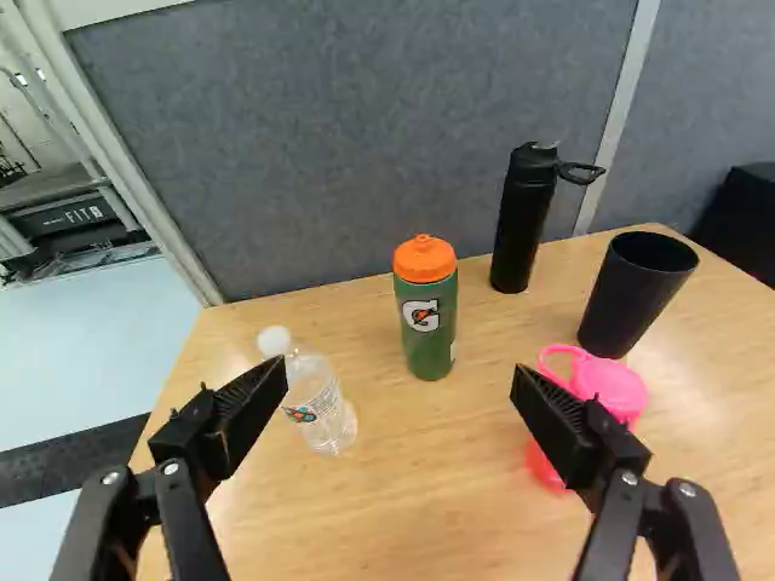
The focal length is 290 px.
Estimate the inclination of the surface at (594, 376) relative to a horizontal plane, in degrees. around 4 deg
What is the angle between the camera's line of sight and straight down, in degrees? around 52 deg
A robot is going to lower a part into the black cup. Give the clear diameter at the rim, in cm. around 8.5 centimetres
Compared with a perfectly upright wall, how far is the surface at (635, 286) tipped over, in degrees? around 7 deg
